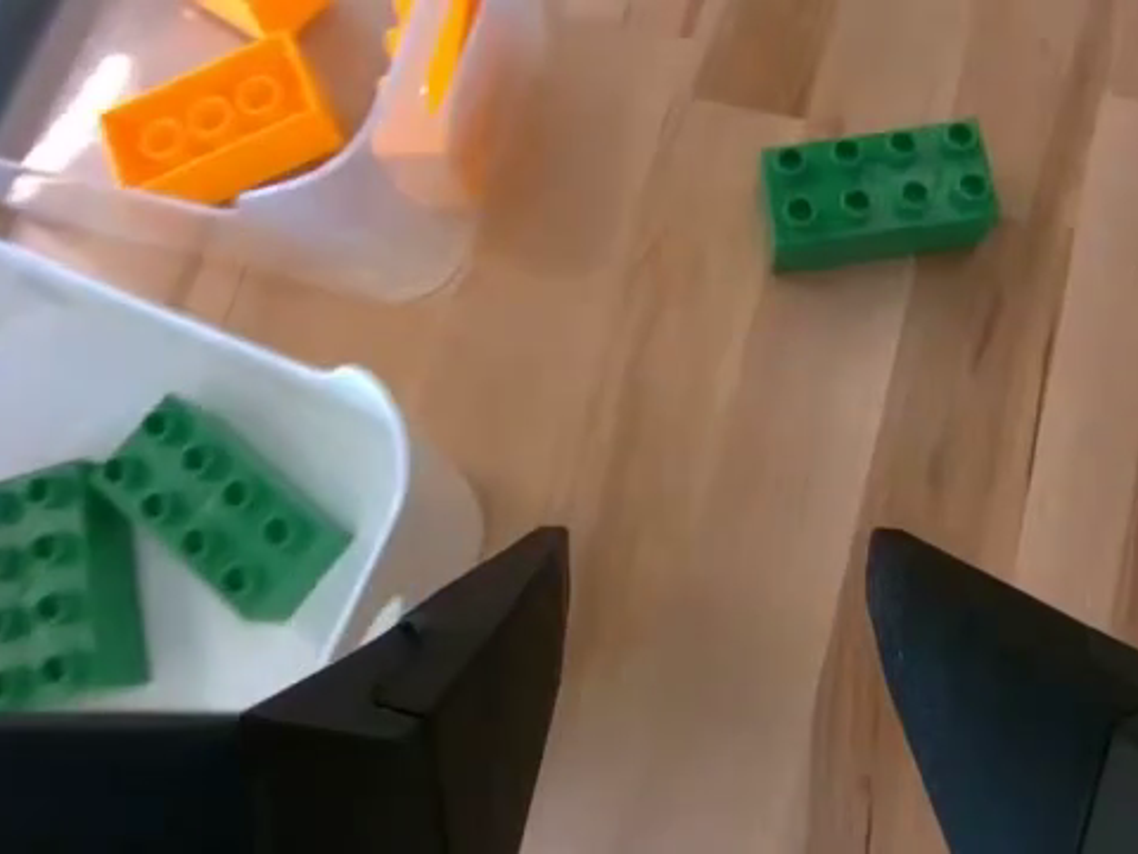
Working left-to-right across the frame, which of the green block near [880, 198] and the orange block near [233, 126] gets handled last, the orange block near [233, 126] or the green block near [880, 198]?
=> the green block
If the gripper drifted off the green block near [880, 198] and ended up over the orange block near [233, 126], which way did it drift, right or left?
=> left
